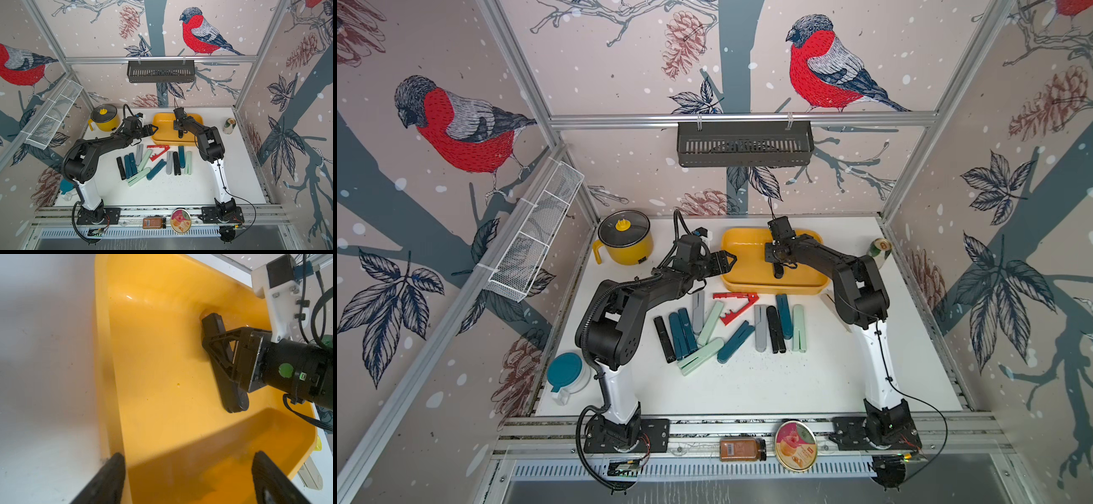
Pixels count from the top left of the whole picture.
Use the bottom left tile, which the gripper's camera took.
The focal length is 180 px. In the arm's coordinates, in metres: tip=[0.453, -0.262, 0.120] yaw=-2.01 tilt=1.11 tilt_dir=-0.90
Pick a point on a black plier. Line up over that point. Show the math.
Black plier: pixel (231, 398)
Going straight down, the gripper lands at: (114, 457)
Error right in the image ≈ 0.146 m
Error up in the image ≈ 0.068 m
Image right, in the arm's axes = (cos(yaw), sin(yaw)) = (cos(-2.01), sin(-2.01)) = (-0.425, -0.905)
Image up, in the arm's axes = (-sin(yaw), cos(yaw)) = (0.905, -0.425)
Move = error right * image right + error up * image up = 0.146 * (-0.425, -0.905) + 0.068 * (0.905, -0.425) = (-0.001, -0.161) m
Target = tip + move = (0.453, -0.262) + (-0.001, -0.161) = (0.452, -0.423) m
Length of the move = sqrt((-0.001)^2 + (-0.161)^2) = 0.161 m
Already lined up (within 0.02 m)? 0.161 >= 0.02, so no
